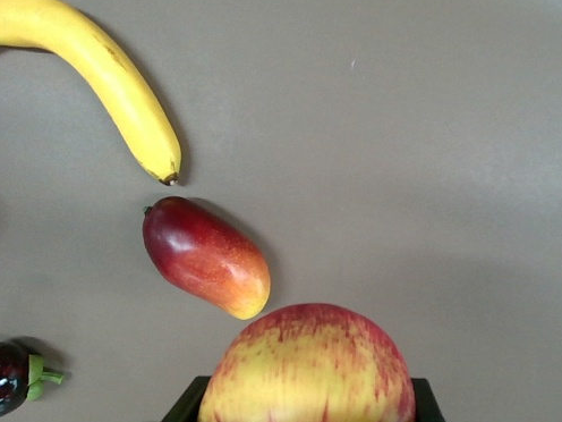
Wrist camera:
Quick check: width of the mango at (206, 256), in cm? roughly 6.4 centimeters
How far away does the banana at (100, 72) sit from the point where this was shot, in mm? roughly 326 millimeters
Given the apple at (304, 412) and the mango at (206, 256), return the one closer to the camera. the apple
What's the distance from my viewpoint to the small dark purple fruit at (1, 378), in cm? roughly 35.9 centimeters
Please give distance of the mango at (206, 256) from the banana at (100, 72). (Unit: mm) roughly 159 millimeters
